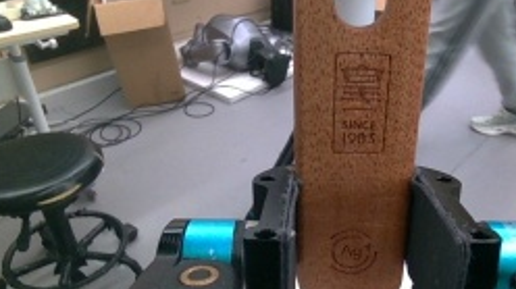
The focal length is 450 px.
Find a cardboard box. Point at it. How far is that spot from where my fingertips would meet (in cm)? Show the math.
Where the fingertips would meet: pixel (346, 212), depth: about 11.4 cm
Cardboard box: pixel (132, 19), depth: about 188.1 cm
Ahead = object depth - fingertip depth = 188.1 - 11.4 = 176.7 cm
Right of the fingertips: about -74.6 cm
Down from the fingertips: about -69.2 cm
Distance = sqrt(ahead^2 + right^2 + down^2) = sqrt(176.7^2 + (-74.6)^2 + (-69.2)^2) = 203.9 cm
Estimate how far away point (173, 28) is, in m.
2.714
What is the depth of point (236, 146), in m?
1.973
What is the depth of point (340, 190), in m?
0.091
